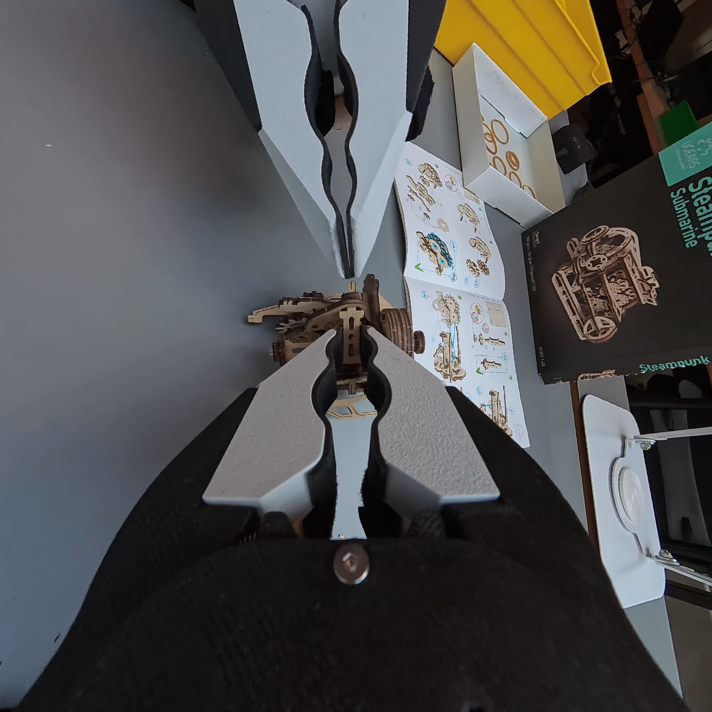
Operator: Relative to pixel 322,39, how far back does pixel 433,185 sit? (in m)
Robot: approx. 0.173 meters
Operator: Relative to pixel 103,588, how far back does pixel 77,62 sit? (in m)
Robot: approx. 0.106 meters
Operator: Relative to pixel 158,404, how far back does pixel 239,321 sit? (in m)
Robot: approx. 0.029 meters
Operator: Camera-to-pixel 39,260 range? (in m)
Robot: approx. 0.131 meters
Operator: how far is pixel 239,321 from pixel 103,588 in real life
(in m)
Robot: approx. 0.137 meters
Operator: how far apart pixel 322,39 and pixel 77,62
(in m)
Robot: approx. 0.135 meters
